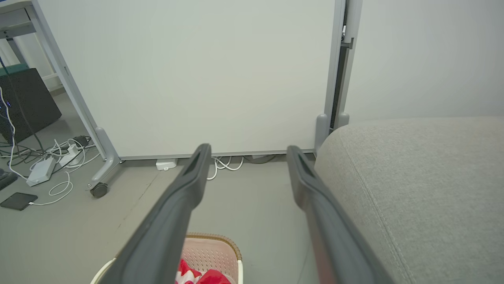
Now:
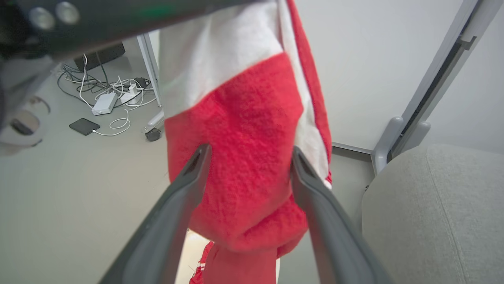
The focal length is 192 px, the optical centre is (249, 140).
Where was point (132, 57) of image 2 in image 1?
[69, 118]
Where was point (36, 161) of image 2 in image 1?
out of view
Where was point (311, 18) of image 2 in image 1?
[225, 49]
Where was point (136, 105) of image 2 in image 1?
[77, 165]
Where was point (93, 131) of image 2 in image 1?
[29, 203]
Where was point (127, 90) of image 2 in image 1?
[66, 151]
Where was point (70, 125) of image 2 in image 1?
[2, 204]
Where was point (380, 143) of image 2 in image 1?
[317, 140]
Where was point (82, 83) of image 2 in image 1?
[12, 156]
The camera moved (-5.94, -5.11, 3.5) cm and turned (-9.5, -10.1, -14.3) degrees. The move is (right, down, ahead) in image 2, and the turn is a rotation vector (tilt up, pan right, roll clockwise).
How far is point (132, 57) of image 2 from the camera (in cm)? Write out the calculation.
In image 1: (69, 118)
Lens distortion: too large to triangulate
Depth ~ 184.0 cm
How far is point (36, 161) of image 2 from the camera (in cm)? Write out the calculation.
In image 1: out of view, so can't triangulate
Depth ~ 80.5 cm
